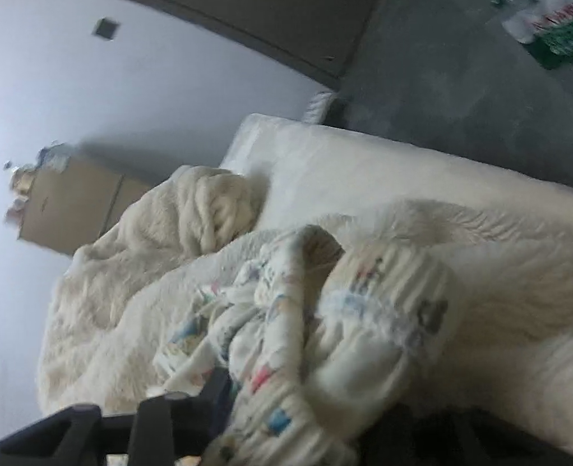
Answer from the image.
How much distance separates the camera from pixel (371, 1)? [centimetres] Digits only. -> 190.2
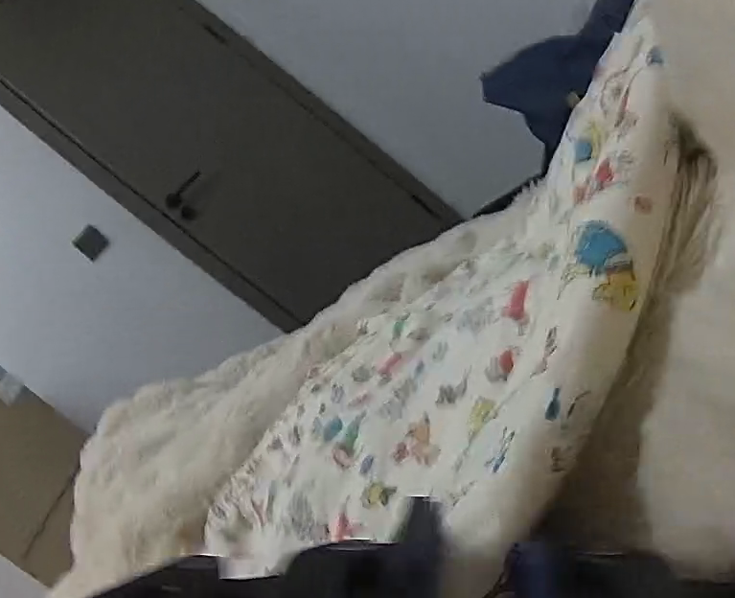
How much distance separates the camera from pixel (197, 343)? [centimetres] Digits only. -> 233.7
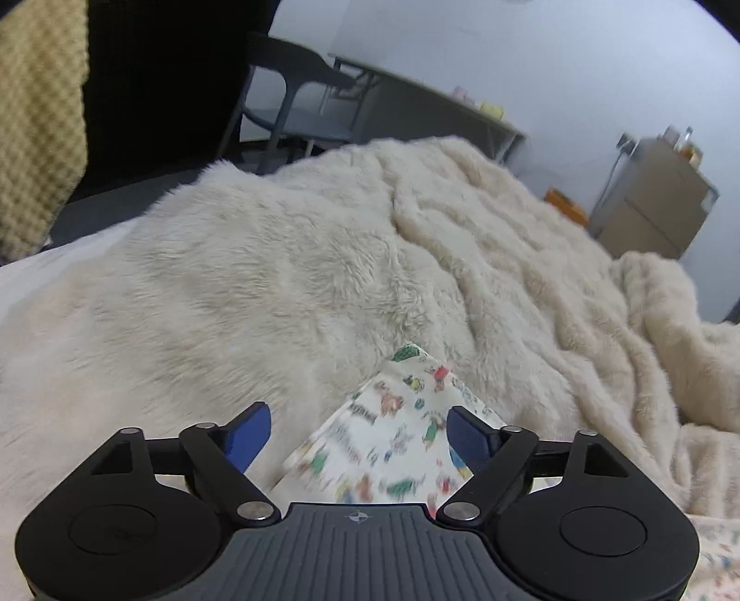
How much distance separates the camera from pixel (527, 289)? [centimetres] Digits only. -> 44.7
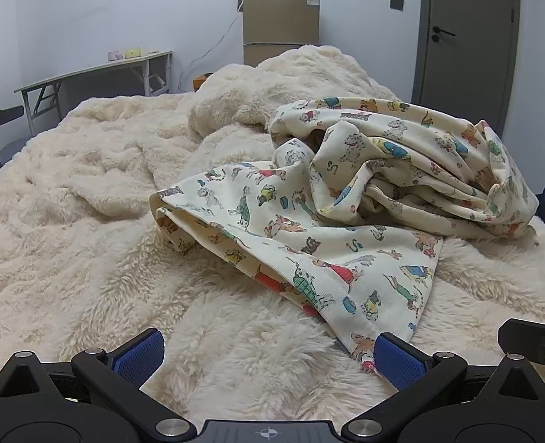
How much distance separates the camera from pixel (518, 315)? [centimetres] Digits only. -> 14.8
